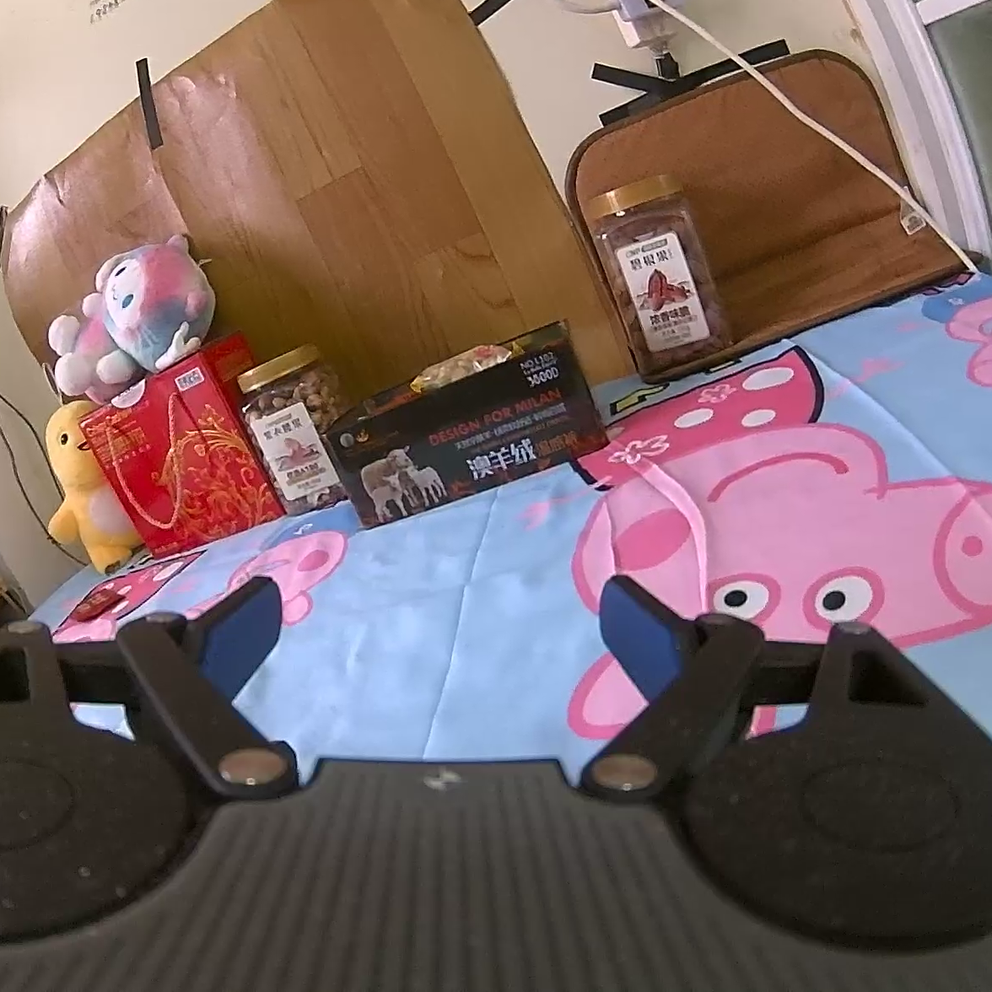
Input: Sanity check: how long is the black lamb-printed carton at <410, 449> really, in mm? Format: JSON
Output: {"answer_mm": 192}
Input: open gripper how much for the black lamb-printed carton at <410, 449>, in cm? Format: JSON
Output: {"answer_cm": 8.0}
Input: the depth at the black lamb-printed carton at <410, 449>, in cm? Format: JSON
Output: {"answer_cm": 45.2}
